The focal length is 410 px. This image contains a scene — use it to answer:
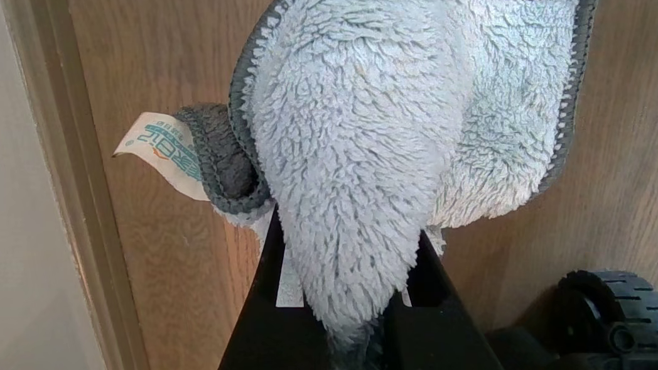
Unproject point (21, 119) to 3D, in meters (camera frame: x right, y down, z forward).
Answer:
(-0.277, -0.060, 0.353)

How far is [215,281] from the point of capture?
1.746 feet

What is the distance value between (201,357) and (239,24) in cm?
46.0

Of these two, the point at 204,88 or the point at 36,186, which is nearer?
the point at 36,186

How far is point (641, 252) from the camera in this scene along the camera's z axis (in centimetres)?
53.6

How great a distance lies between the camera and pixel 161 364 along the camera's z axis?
23.05 inches

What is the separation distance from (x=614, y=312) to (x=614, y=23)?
0.297 m

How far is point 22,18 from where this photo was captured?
0.350 metres

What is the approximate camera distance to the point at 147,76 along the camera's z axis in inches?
17.00

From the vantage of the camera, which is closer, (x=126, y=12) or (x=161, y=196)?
(x=126, y=12)

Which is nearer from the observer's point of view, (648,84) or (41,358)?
(41,358)

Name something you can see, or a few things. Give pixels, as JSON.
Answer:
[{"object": "cloth", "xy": [366, 127]}]

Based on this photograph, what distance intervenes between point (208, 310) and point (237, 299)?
0.046m

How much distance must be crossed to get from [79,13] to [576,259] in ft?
2.114

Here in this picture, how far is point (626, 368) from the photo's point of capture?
368 millimetres

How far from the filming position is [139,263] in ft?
1.692

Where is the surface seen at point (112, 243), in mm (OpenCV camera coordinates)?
(-266, 72, 483)

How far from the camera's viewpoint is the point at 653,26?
43.9 cm
